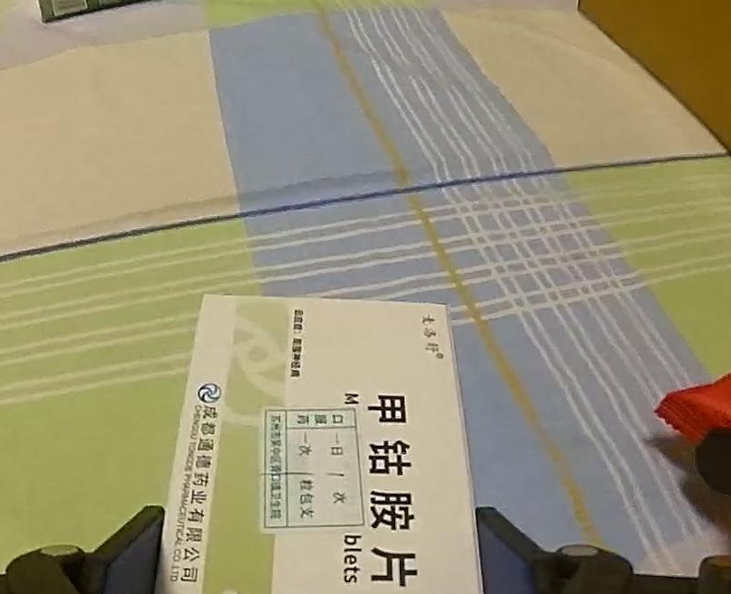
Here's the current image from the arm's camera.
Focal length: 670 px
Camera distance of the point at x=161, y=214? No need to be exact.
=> 0.26 metres
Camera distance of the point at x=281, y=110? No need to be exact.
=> 0.31 metres
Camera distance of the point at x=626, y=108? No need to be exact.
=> 0.34 metres
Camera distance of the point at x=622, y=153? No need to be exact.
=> 0.31 metres
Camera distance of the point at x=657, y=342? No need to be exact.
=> 0.23 metres
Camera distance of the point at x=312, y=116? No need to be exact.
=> 0.31 metres
